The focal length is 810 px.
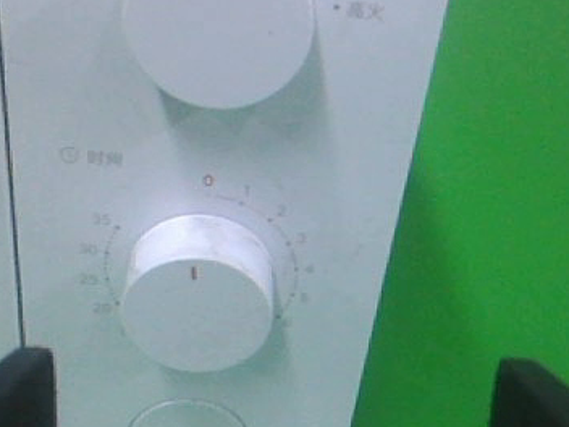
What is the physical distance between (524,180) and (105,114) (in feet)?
1.13

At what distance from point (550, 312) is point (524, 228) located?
0.07 metres

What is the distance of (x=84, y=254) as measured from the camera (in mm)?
201

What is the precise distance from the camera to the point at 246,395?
0.23 meters

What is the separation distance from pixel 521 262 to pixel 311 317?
222 mm

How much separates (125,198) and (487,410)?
0.19 metres

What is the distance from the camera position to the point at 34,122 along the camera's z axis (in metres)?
0.18

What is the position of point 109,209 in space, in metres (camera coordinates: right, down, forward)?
(-0.042, -0.001, 0.194)

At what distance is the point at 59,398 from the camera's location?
227 mm

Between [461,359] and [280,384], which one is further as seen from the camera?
[461,359]

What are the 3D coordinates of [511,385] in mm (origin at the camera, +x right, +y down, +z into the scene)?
(32, 24, 114)

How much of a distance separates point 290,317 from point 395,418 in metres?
0.12

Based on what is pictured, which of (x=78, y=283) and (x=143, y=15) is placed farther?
(x=78, y=283)

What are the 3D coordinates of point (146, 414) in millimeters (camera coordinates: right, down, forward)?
(-39, 57, 231)

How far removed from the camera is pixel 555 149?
512 mm

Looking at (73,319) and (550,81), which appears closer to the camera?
(73,319)

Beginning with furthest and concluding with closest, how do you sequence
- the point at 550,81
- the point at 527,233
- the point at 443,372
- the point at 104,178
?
the point at 550,81 > the point at 527,233 > the point at 443,372 > the point at 104,178

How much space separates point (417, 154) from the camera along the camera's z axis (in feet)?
1.59

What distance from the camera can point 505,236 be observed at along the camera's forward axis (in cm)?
42.4

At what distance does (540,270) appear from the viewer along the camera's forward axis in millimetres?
402

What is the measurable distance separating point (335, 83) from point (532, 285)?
0.811 ft

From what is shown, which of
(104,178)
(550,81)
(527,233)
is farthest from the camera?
(550,81)

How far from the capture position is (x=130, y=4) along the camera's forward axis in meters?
0.15
